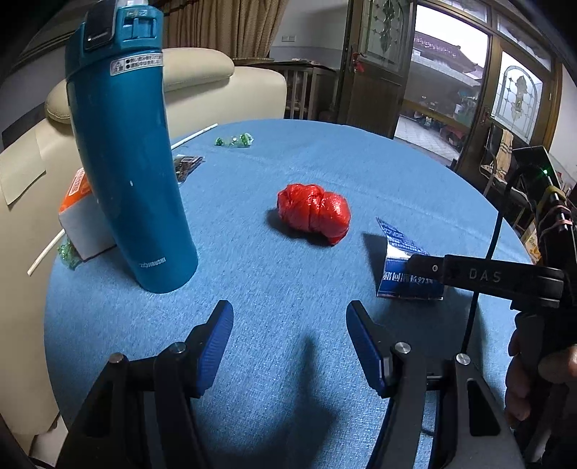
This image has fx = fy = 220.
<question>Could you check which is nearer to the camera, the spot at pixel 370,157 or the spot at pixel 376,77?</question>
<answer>the spot at pixel 370,157</answer>
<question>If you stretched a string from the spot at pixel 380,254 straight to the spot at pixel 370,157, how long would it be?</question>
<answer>29.9 centimetres</answer>
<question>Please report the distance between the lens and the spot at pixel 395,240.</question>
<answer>19.2 centimetres</answer>
